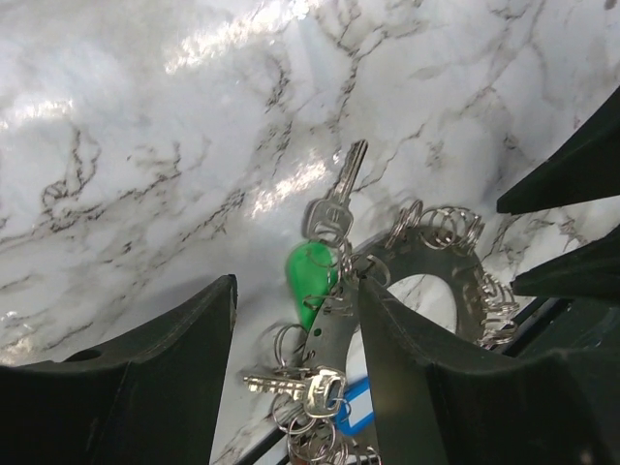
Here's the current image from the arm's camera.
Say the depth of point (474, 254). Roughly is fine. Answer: 232 millimetres
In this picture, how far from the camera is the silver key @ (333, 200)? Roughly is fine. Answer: 178 millimetres
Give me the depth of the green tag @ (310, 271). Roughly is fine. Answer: 179 millimetres
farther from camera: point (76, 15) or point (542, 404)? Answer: Point (76, 15)
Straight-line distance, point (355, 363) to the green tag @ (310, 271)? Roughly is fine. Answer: 66 millimetres
